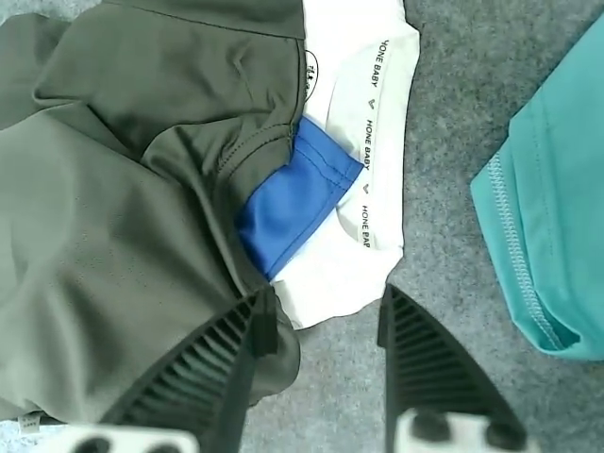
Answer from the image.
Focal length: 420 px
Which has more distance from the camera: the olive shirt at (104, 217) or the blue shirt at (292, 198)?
the blue shirt
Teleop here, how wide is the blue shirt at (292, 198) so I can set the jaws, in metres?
0.042 m
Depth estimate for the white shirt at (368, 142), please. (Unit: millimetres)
243 mm
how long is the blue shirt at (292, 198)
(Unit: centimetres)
8.0 cm
